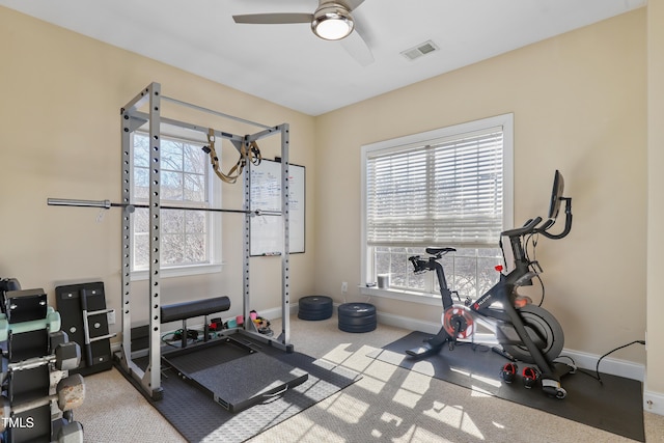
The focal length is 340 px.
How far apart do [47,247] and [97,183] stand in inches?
24.4

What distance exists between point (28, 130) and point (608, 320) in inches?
183

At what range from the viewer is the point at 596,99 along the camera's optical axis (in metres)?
2.63

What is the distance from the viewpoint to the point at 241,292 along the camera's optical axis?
152 inches

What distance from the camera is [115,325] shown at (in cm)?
296

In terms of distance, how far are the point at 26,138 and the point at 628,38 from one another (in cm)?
458

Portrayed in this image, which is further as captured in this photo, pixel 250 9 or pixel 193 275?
pixel 193 275

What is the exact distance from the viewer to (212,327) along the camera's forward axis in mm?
3400

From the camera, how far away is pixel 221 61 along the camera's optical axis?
3258 mm

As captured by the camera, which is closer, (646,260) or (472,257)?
(646,260)

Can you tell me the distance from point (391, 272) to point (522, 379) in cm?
174

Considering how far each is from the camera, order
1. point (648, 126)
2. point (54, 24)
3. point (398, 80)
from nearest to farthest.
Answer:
point (648, 126)
point (54, 24)
point (398, 80)

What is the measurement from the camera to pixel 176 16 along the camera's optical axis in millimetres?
2568

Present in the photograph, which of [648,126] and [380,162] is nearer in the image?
[648,126]

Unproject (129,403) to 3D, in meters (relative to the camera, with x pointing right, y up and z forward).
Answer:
(-1.31, -1.17, 2.18)

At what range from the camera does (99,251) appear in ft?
9.39

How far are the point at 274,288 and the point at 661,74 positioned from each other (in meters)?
3.88

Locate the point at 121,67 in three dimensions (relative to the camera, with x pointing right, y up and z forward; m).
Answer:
(-1.86, 1.36, 3.00)

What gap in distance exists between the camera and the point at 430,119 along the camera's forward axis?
11.8ft

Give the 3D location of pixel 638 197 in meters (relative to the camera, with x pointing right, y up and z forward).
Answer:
(2.23, 0.17, 2.46)

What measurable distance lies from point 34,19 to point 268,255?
2.92 metres

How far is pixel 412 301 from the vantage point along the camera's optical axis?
12.1ft

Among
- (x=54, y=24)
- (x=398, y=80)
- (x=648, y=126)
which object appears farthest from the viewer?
(x=398, y=80)
